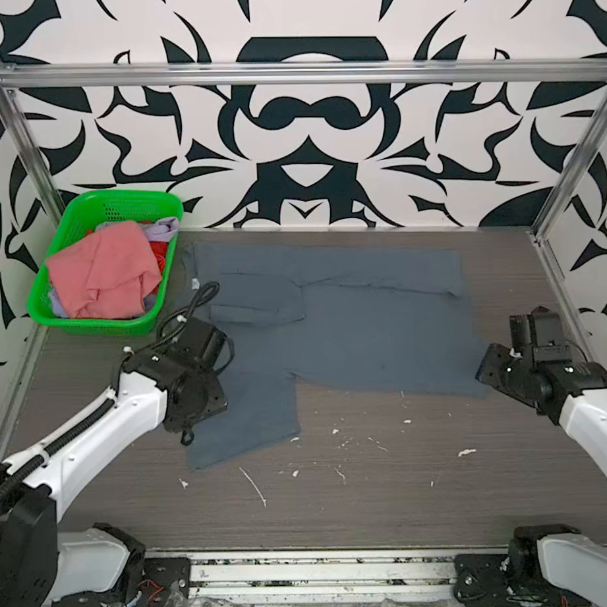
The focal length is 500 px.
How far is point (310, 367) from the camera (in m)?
0.985
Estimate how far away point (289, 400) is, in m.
0.955
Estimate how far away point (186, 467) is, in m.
0.867
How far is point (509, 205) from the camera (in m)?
1.226
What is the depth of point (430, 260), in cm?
117.4
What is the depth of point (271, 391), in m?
0.963
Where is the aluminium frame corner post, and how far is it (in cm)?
(553, 209), 120.2 cm
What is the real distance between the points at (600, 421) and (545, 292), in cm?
66.5
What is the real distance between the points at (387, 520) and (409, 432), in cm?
16.4
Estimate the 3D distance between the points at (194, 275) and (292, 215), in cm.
29.3
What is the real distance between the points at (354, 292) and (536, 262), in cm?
47.5
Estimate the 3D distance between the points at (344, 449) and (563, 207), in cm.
79.3
